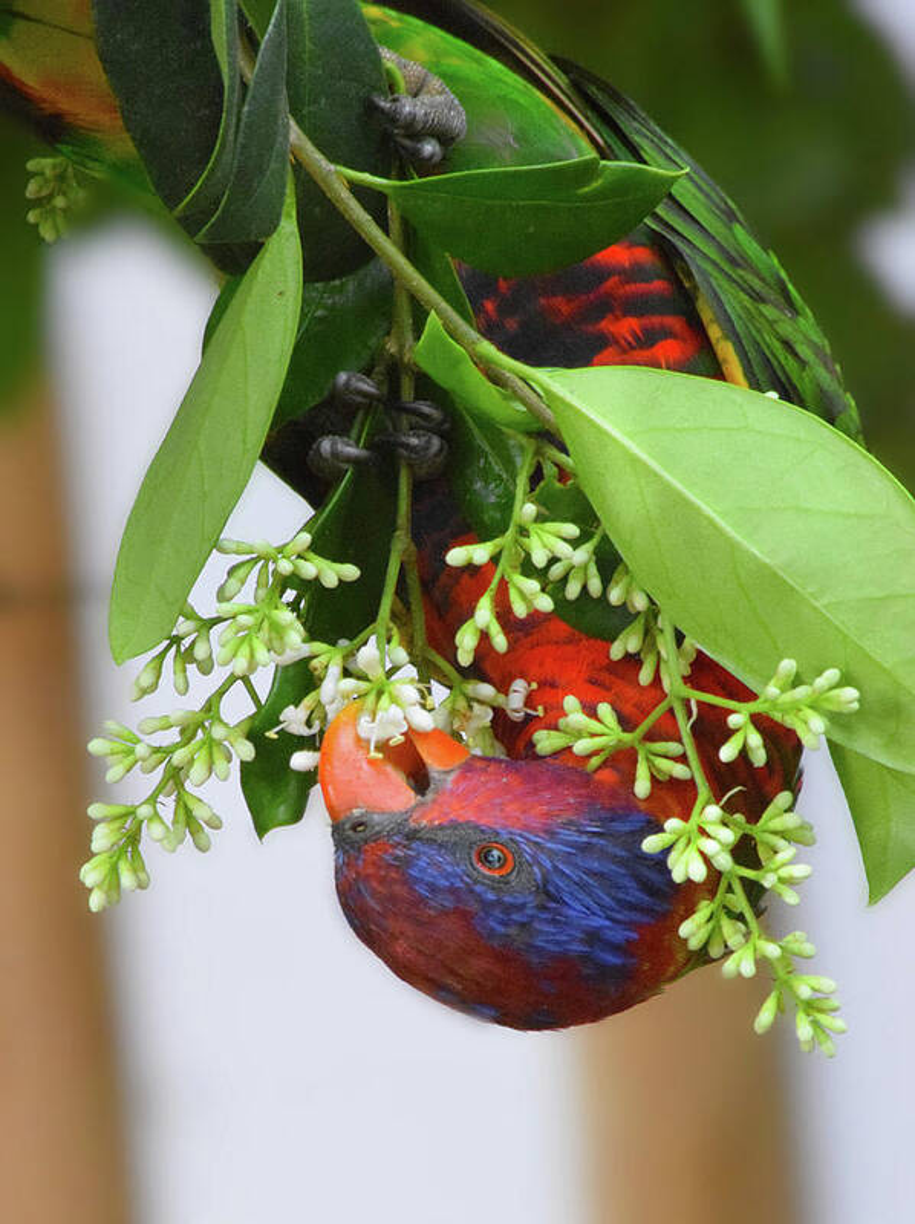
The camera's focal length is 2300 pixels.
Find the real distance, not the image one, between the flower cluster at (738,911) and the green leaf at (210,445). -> Straight line: 10.2 cm.
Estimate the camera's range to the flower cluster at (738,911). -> Roughly 32.9 cm from the viewpoint.
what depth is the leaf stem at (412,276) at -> Its depth is about 30.8 cm.
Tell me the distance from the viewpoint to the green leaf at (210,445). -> 29.4 cm or so.
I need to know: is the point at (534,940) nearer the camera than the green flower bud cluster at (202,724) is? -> no
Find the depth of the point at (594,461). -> Maybe 29.4 cm.
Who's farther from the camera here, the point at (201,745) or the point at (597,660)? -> The point at (597,660) sits farther back.
